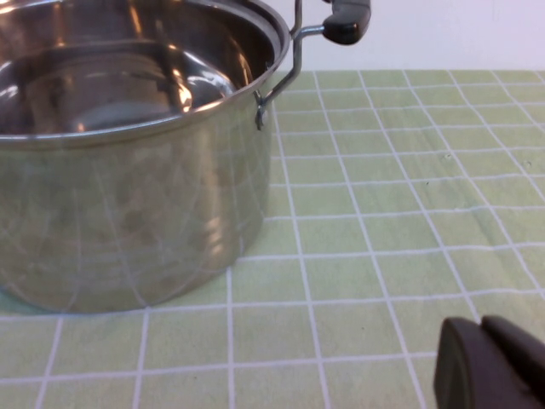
> is the spot at x=357, y=323 closer than 50 cm to the camera
Options: Yes | No
Yes
> is the spot at x=461, y=199 closer than 20 cm to the camera
Options: Yes | No
No
> is the spot at x=306, y=16 closer than 30 cm to the camera
Options: Yes | No
No
> is the spot at x=347, y=336 closer than 70 cm to the camera
Options: Yes | No
Yes
> is the spot at x=457, y=300 closer than 20 cm to the camera
Options: No | Yes
No
